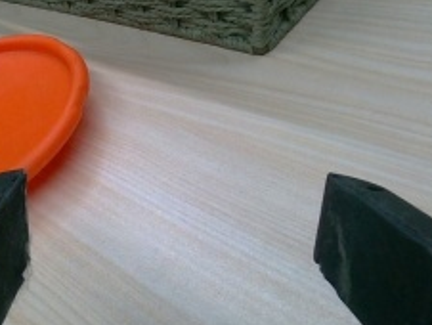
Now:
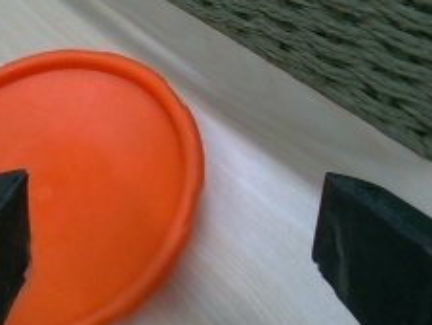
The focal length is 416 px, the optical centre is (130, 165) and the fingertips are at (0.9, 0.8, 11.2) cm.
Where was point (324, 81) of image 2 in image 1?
[176, 24]
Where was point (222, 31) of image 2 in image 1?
[106, 19]
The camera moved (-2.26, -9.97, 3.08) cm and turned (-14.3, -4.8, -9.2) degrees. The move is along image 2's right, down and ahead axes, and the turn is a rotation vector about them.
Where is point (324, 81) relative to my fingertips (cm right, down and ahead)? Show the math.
Same point in image 1: (176, 24)
Lens distortion: small
Without the rotation = (176, 24) rotated by (14.3, 4.8, 9.2) degrees = (254, -94)
Disparity in y = -94 - 81 = -175 px
Pixels from centre = -94 - 165 = -259 px
Depth = (focal length * move down - pixels from centre * move ahead) / disparity = (416 * (-9.97) - (-259) * 3.08) / (-175) = (-4147.52 - (-797.72)) / (-175) = -3349.8 / (-175) = 19.1 cm
Right of the camera = (x - centre x) * depth / focal length = (324 - 130) * 19.1 / 416 = 8.9 cm
Down from the camera = (y - centre y) * depth / focal length = (81 - 165) * 19.1 / 416 = -3.9 cm
Offset = (right, down, depth) - fingertips = (8.9, -3.9, 19.1) - (0.9, 0.8, 11.2) = (8.0, -4.7, 7.9) cm
If I closed now, would that point be between the fingertips? no
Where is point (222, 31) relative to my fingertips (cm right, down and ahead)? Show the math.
Same point in image 1: (106, 19)
Lens distortion: small
Without the rotation = (106, 19) rotated by (14.3, 4.8, 9.2) degrees = (176, -111)
Disparity in y = -111 - 31 = -142 px
Pixels from centre = -111 - 165 = -276 px
Depth = (focal length * move down - pixels from centre * move ahead) / disparity = (416 * (-9.97) - (-276) * 3.08) / (-142) = (-4147.52 - (-850.08)) / (-142) = -3297.44 / (-142) = 23.2 cm
Right of the camera = (x - centre x) * depth / focal length = (222 - 130) * 23.2 / 416 = 5.1 cm
Down from the camera = (y - centre y) * depth / focal length = (31 - 165) * 23.2 / 416 = -7.5 cm
Offset = (right, down, depth) - fingertips = (5.1, -7.5, 23.2) - (0.9, 0.8, 11.2) = (4.2, -8.3, 12.0) cm
If I closed now, would that point be between the fingertips? no
